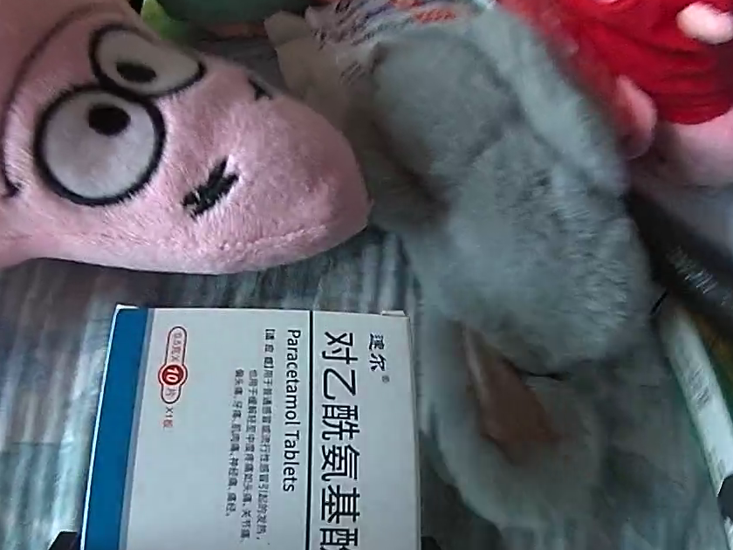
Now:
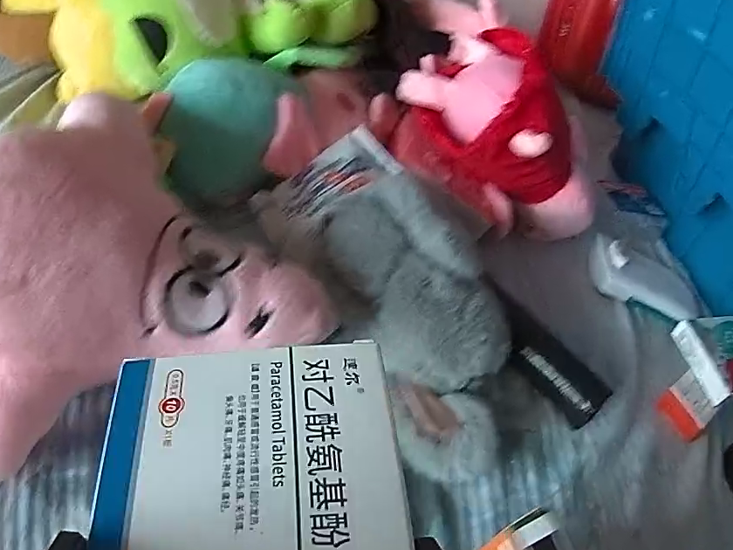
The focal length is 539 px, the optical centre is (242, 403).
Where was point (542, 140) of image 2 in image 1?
[726, 23]
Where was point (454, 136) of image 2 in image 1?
out of view
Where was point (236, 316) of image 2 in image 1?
[171, 174]
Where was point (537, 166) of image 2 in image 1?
[702, 67]
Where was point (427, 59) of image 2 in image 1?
out of view
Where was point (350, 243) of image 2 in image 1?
[415, 88]
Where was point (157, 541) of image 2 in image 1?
moved
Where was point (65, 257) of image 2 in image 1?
out of view
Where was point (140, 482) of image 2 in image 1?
moved
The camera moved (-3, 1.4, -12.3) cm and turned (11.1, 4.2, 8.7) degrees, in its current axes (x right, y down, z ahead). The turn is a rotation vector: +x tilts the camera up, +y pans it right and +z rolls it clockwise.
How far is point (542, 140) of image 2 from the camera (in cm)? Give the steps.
Same point in image 1: (726, 23)
Lens distortion: too large to triangulate
Depth by eye ≈ 25.9 cm
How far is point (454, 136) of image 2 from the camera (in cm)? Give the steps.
Same point in image 1: out of view, so can't triangulate
Depth by eye ≈ 30.8 cm
